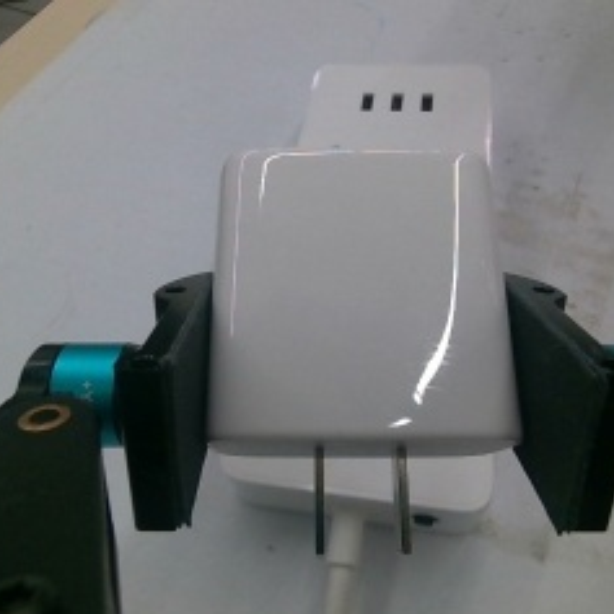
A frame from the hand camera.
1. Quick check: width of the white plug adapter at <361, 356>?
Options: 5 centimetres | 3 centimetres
5 centimetres
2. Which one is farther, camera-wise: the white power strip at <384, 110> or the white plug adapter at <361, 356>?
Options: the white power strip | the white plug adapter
the white power strip
